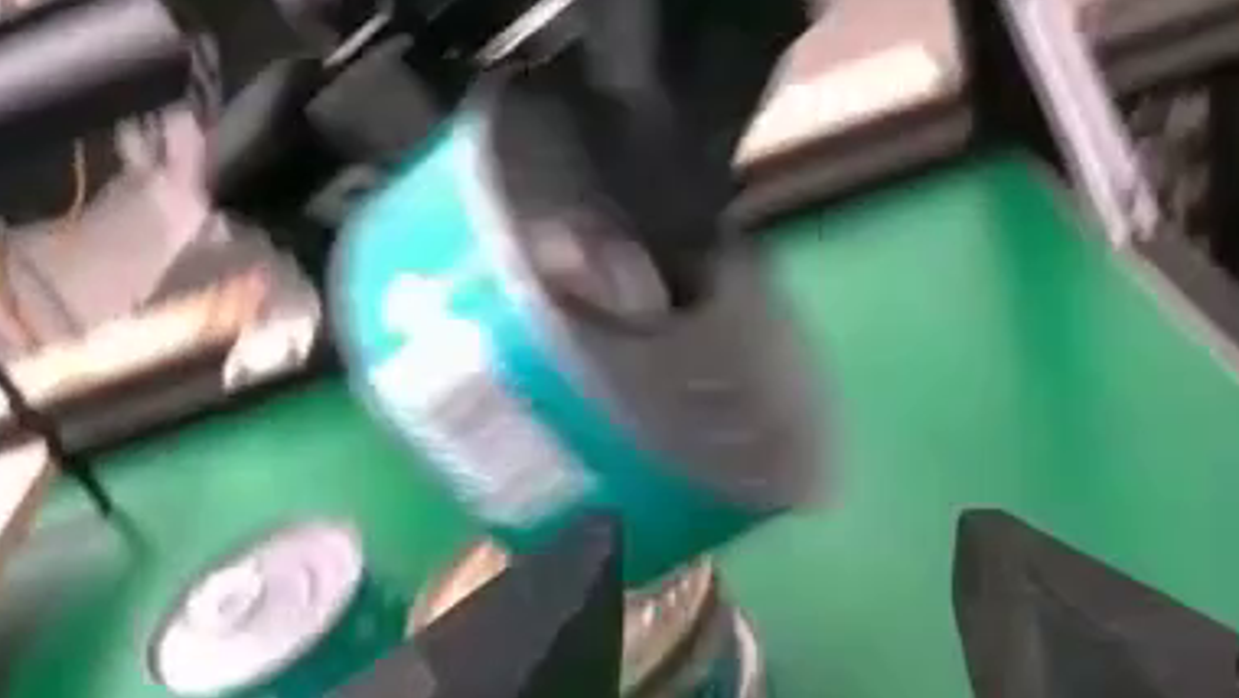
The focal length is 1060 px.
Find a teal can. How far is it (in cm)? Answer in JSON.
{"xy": [285, 621], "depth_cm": 37.3}
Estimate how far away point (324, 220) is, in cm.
25.6
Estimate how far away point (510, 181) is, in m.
0.146
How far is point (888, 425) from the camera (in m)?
0.407
